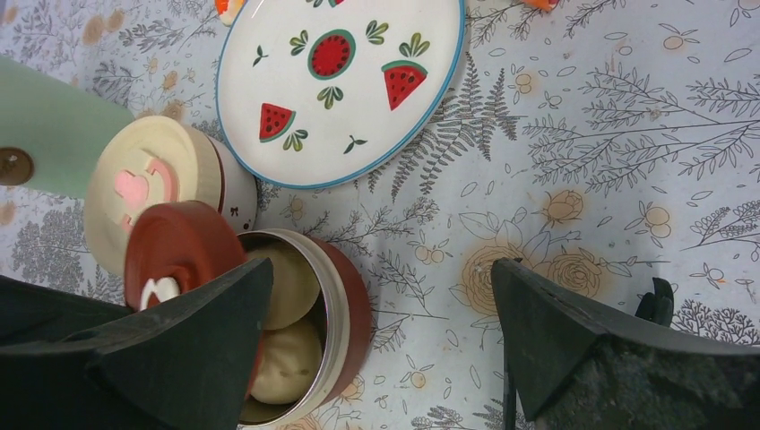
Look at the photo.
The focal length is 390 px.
Please say if the cream-lidded bowl at pixel <165, 165> is on the left or right of the tool.
Answer:
left
how much distance between gripper fingers and the plate at pixel <339, 66>
(in inches)
Answer:
7.6 inches
How far ahead of the fingertips is the cream-lidded bowl at pixel <165, 165>, measured along the gripper's pointing direction? (in inches)
Answer:
4.6 inches
